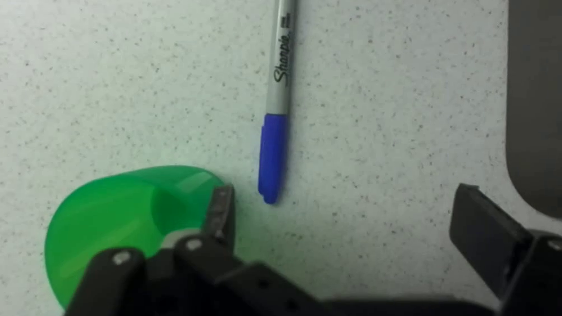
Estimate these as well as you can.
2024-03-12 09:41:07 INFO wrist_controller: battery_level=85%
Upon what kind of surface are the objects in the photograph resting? A pale, speckled surface.
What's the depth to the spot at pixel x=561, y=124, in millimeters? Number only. 231
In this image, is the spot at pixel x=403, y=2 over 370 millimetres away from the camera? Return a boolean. False
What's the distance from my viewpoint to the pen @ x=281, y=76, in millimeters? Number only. 228
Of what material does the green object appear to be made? The green object appears to be made of plastic.
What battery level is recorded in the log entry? The recorded battery level is 85%.
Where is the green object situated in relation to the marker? The green object is to the left of the marker, below its capped end in the image.
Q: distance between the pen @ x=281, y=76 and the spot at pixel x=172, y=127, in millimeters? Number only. 70
